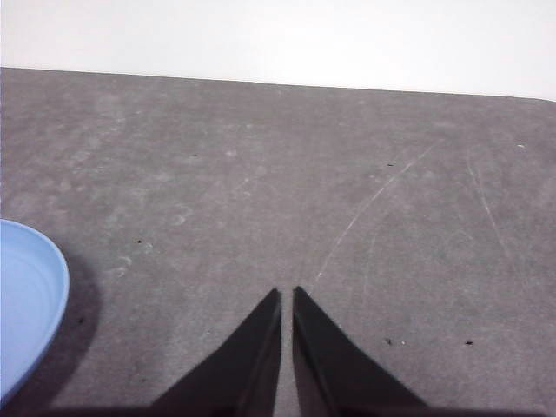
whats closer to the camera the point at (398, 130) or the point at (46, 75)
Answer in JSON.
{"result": "point at (398, 130)"}
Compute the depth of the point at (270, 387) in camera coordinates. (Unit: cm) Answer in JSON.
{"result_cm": 9.7}
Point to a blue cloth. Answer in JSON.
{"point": null}
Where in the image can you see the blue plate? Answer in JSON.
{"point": [27, 304]}
